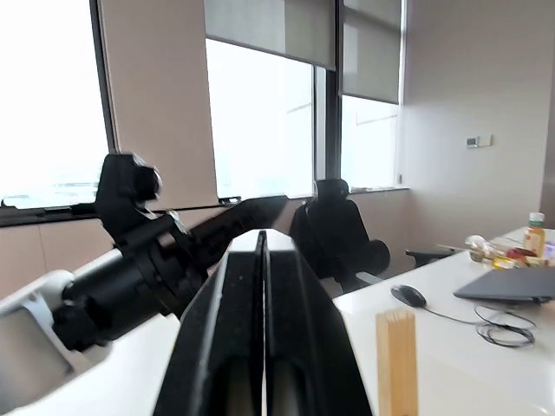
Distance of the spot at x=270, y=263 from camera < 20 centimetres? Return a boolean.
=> True
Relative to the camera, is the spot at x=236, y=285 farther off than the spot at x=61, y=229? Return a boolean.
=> False
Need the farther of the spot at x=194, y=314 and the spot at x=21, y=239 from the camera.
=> The spot at x=21, y=239
